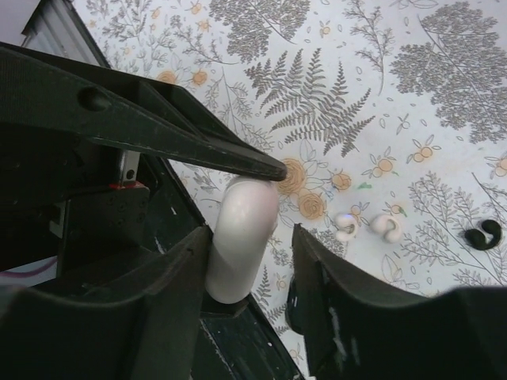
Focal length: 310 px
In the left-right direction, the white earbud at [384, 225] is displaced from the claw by 12.4 cm to the right.
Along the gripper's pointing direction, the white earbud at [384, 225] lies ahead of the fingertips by 8.4 cm.
